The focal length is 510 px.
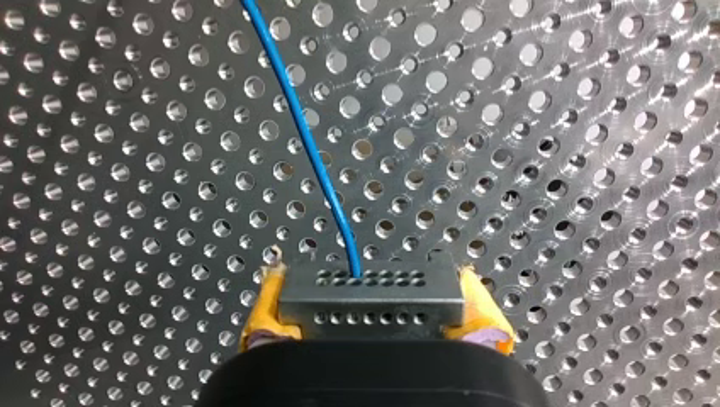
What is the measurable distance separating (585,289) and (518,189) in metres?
0.060

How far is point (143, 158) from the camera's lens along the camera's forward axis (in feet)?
0.825

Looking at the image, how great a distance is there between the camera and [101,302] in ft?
0.920

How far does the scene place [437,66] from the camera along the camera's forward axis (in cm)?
22.2

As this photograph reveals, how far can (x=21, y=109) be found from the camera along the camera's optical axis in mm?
252

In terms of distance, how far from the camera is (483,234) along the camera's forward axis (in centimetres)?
24.2

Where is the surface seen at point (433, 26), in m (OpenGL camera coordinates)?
(0.030, 0.081, -0.217)

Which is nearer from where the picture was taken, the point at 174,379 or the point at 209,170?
the point at 209,170

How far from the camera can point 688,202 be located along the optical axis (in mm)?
227

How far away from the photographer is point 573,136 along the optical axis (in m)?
0.224

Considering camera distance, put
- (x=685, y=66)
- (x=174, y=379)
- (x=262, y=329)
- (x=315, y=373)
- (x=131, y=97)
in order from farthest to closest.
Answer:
(x=174, y=379) → (x=131, y=97) → (x=685, y=66) → (x=262, y=329) → (x=315, y=373)

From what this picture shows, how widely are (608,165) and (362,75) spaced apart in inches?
4.55

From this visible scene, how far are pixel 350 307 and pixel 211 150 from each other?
0.158 meters

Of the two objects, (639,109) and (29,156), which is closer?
(639,109)

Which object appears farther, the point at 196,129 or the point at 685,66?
the point at 196,129

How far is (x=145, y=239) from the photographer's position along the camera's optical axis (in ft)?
0.871

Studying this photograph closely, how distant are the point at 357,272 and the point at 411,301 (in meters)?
0.016

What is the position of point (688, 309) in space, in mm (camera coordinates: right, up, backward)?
(154, -43, -242)

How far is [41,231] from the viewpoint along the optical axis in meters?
0.275

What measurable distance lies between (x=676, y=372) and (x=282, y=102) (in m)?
0.232

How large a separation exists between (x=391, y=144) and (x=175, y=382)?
0.185 metres

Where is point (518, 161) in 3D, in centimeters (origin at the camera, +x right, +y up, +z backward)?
(7.0, 2.5, -23.0)

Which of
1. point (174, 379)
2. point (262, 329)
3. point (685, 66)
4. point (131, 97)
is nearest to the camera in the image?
point (262, 329)
